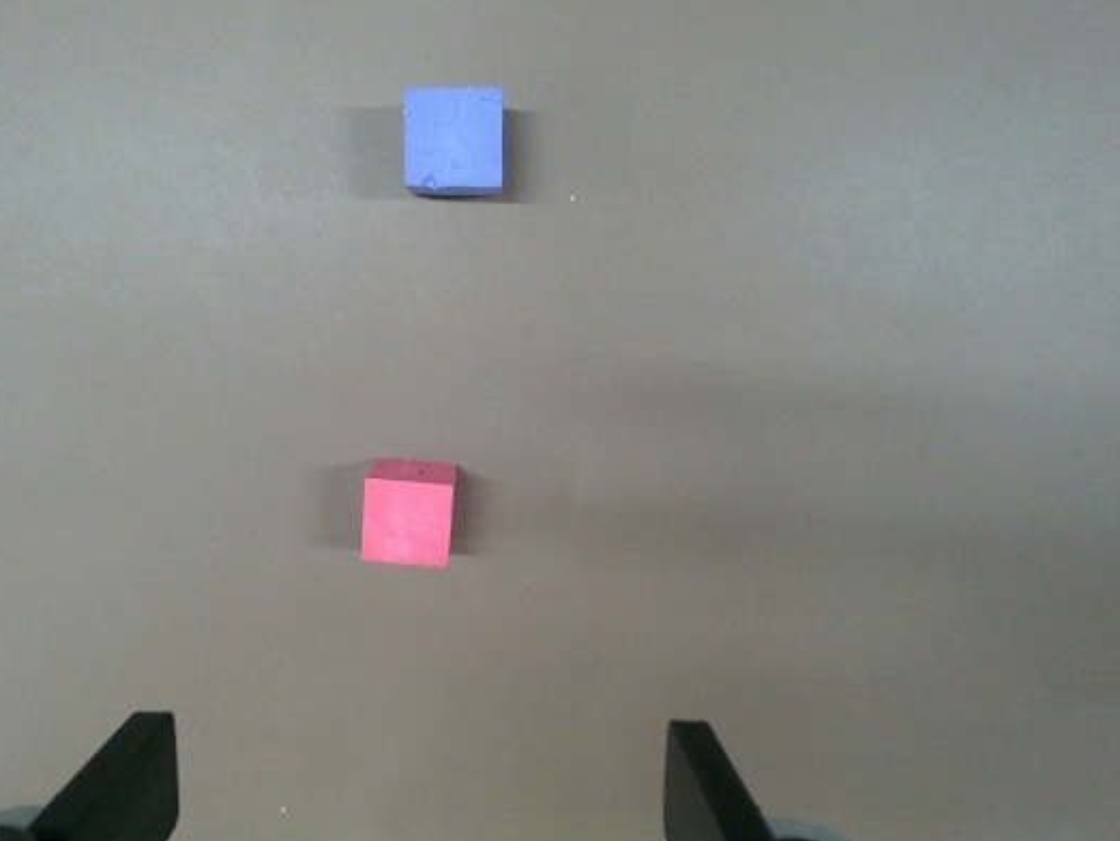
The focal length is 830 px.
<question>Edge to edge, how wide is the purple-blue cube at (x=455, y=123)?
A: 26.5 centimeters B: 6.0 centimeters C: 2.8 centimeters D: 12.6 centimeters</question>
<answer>B</answer>
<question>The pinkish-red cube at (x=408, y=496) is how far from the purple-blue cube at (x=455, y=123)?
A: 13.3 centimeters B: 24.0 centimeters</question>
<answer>B</answer>
